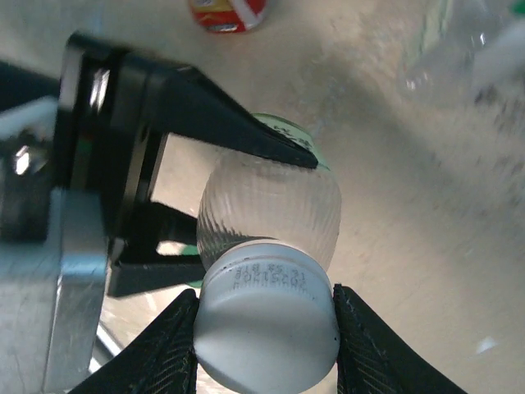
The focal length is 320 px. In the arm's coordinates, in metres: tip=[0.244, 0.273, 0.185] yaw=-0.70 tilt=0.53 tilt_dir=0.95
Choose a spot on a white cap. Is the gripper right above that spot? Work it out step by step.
White cap: at (264, 320)
Going straight down, the gripper lands at: (267, 304)
Error right in the picture: about 0.000 m
Error up in the picture: about 0.001 m
Picture right, in the arm's axes = (cos(yaw), sin(yaw)) = (cos(-0.70), sin(-0.70)) = (0.765, -0.644)
Picture up, in the arm's axes = (-sin(yaw), cos(yaw)) = (0.644, 0.765)
Move = error right * picture right + error up * picture up = 0.000 * (0.765, -0.644) + 0.001 * (0.644, 0.765) = (0.001, 0.001) m
Goal = tip + move = (0.244, 0.273) + (0.001, 0.001) = (0.245, 0.274) m
Length of the move = sqrt(0.001^2 + 0.001^2) = 0.001 m
Lined up (within 0.02 m)? 0.001 < 0.02, so yes
